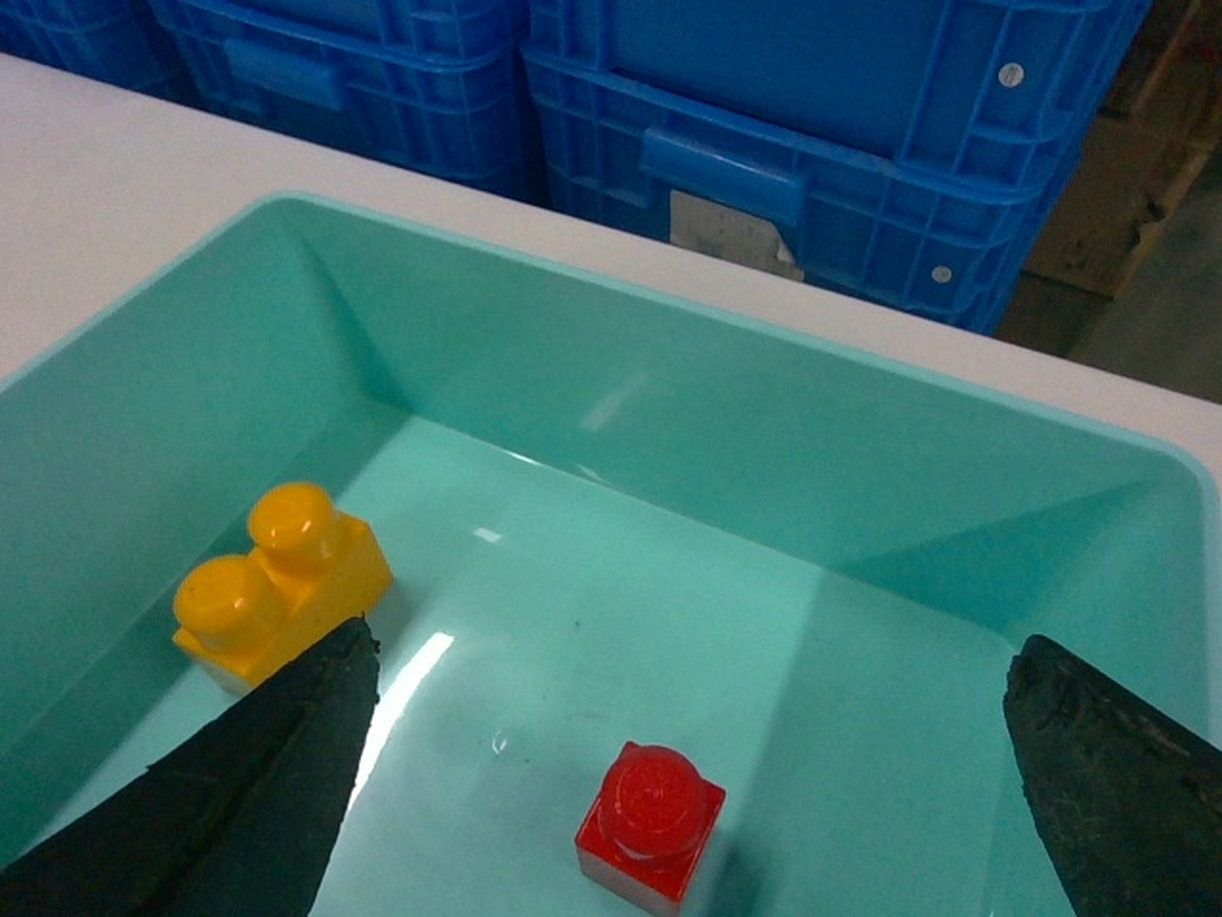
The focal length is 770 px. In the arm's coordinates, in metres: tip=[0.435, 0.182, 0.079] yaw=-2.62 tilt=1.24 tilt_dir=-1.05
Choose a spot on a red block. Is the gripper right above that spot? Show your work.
Red block: at (646, 830)
Where the gripper would land: (662, 876)
Error right in the picture ≈ -0.004 m
Error up in the picture ≈ 0.008 m
Picture right, in the arm's axes = (cos(yaw), sin(yaw)) = (cos(-2.62), sin(-2.62)) = (-0.867, -0.498)
Picture up, in the arm's axes = (-sin(yaw), cos(yaw)) = (0.498, -0.867)
Move = error right · picture right + error up · picture up = -0.004 · (-0.867, -0.498) + 0.008 · (0.498, -0.867) = (0.007, -0.005) m
New position = tip + move = (0.435, 0.182) + (0.007, -0.005) = (0.442, 0.177) m
Distance to move = √(0.007² + (-0.005)²) = 0.009 m
Lined up (within 0.02 m)? 0.009 < 0.02, so yes
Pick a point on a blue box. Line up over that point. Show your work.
Blue box: at (888, 234)
Where the gripper would land: (662, 876)
Error right in the picture ≈ 0.133 m
Error up in the picture ≈ 0.327 m
Picture right, in the arm's axes = (cos(yaw), sin(yaw)) = (cos(-2.62), sin(-2.62)) = (-0.867, -0.498)
Picture up, in the arm's axes = (-sin(yaw), cos(yaw)) = (0.498, -0.867)
Move = error right · picture right + error up · picture up = 0.133 · (-0.867, -0.498) + 0.327 · (0.498, -0.867) = (0.048, -0.350) m
New position = tip + move = (0.435, 0.182) + (0.048, -0.350) = (0.483, -0.168) m
Distance to move = √(0.048² + (-0.350)²) = 0.353 m
Lined up before the move (within 0.02 m)? 0.353 ≥ 0.02, so no
